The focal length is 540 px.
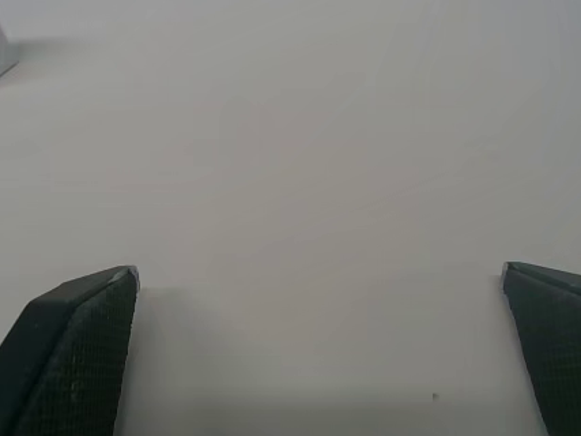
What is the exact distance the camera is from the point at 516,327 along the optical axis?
0.101m

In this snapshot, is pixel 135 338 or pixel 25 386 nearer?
pixel 25 386

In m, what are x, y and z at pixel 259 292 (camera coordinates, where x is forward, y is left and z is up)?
(0.106, 0.006, -0.015)

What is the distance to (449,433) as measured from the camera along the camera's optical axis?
0.089m

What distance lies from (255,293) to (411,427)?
3.8cm

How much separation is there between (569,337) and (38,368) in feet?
0.237

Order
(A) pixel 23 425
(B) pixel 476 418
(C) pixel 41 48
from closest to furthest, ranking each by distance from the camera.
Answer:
1. (A) pixel 23 425
2. (B) pixel 476 418
3. (C) pixel 41 48

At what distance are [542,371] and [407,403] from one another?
0.022m

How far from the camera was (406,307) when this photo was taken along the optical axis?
0.103 metres

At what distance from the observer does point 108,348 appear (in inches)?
3.17

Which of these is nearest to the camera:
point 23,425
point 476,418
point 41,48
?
point 23,425

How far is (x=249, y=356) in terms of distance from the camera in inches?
3.85

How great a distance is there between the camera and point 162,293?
0.106 m

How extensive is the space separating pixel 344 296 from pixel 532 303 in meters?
0.034

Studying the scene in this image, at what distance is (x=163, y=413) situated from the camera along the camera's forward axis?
91mm

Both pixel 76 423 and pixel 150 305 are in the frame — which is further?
pixel 150 305

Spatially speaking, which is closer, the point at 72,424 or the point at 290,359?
the point at 72,424

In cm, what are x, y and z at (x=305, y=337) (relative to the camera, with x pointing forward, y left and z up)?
(10.0, -0.3, -2.2)

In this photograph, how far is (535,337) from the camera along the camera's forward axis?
0.283 feet

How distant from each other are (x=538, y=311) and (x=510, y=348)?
1.5 centimetres

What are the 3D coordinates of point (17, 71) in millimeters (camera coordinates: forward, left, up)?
(163, 84, 45)

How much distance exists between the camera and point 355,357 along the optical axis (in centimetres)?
9.7
